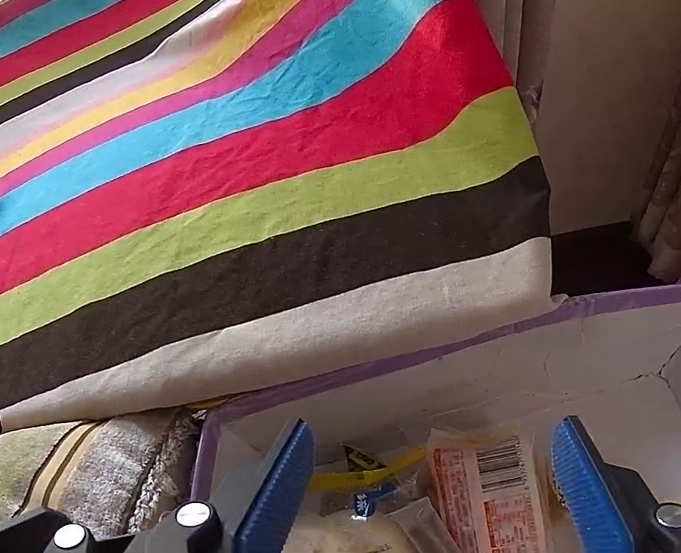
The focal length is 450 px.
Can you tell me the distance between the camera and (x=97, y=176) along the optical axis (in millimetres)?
300

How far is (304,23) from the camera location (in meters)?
0.308

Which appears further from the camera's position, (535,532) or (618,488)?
(535,532)

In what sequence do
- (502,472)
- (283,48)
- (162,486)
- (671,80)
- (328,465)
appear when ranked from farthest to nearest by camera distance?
1. (671,80)
2. (283,48)
3. (328,465)
4. (502,472)
5. (162,486)

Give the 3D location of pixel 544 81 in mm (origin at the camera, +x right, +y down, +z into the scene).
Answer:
(282, -293, 567)

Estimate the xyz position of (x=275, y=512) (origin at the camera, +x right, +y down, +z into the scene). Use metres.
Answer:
(-0.016, 0.050, 0.087)

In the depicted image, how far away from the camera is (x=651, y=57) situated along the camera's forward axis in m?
0.540

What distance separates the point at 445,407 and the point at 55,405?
217 mm

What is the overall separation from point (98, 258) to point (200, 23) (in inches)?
10.84

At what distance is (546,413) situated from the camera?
0.897 feet

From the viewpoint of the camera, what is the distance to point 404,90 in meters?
0.255

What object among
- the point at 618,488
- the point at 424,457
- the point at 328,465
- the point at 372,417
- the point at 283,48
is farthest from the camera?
the point at 283,48

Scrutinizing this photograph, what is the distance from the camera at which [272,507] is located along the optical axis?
0.285 ft

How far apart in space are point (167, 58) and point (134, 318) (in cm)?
32.6

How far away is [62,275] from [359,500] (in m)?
0.215

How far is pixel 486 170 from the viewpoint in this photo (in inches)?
8.68

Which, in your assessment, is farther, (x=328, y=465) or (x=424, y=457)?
(x=328, y=465)

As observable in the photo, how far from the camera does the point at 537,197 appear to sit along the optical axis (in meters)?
0.201

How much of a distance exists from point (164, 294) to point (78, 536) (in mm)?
154

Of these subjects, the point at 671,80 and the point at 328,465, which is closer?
the point at 328,465

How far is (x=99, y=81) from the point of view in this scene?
1.413 feet

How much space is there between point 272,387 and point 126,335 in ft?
0.257

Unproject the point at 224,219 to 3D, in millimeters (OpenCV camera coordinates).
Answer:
(-63, -31, 238)
